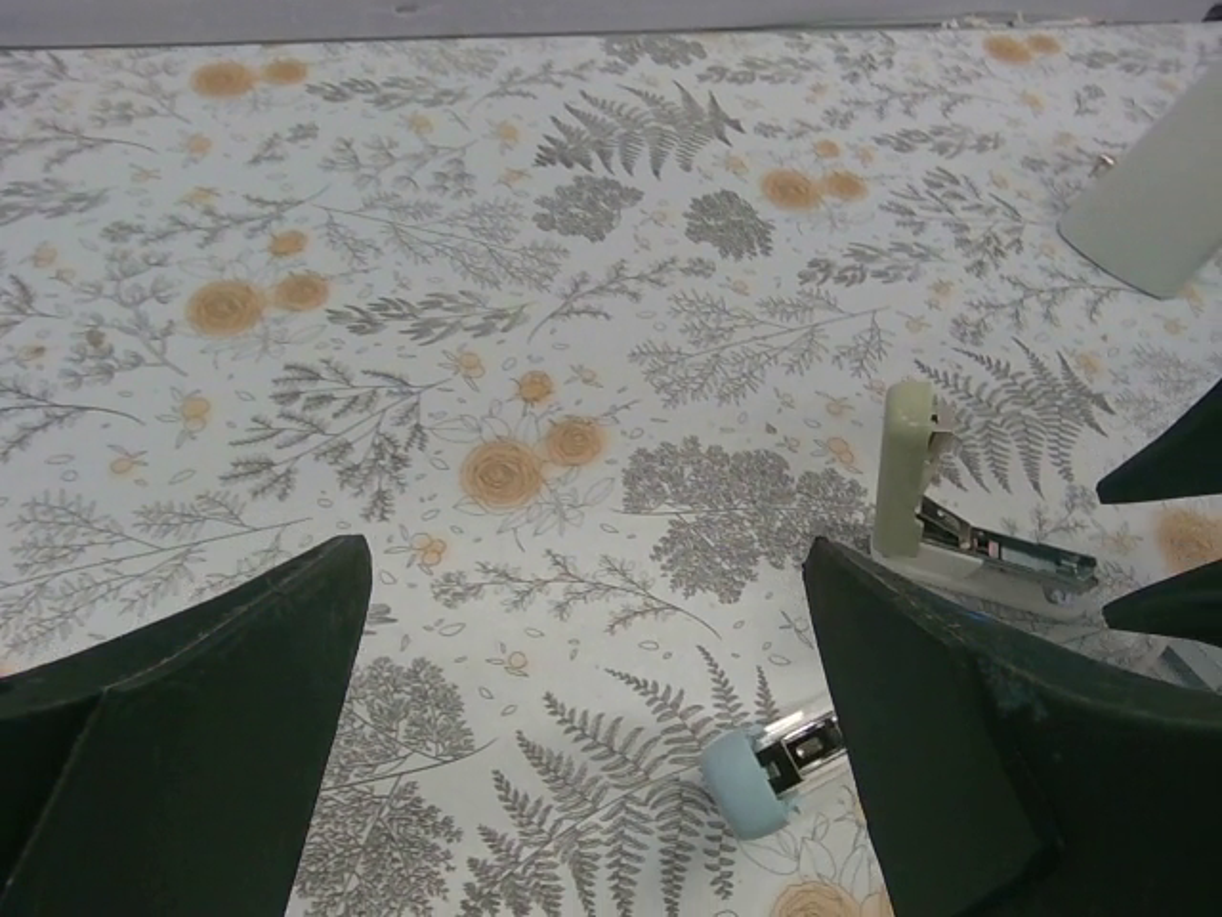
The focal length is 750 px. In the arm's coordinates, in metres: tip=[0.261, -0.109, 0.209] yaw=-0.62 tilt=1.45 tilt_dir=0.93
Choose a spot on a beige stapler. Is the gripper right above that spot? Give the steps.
Beige stapler: at (930, 545)
Spot straight below the gripper: (534, 754)
Gap right in the picture ≈ 0.174 m
Gap up in the picture ≈ 0.089 m
Picture right, in the arm's axes = (cos(yaw), sin(yaw)) = (cos(-0.62), sin(-0.62)) = (0.814, -0.581)
Picture up, in the arm's axes = (-sin(yaw), cos(yaw)) = (0.581, 0.814)
Move = gap right × picture right + gap up × picture up = 0.174 × (0.814, -0.581) + 0.089 × (0.581, 0.814) = (0.193, -0.029) m
Target = tip + move = (0.261, -0.109) + (0.193, -0.029) = (0.454, -0.138) m
Length of the move = √(0.193² + (-0.029)²) = 0.195 m
Lined up (within 0.02 m)? 0.195 ≥ 0.02, so no
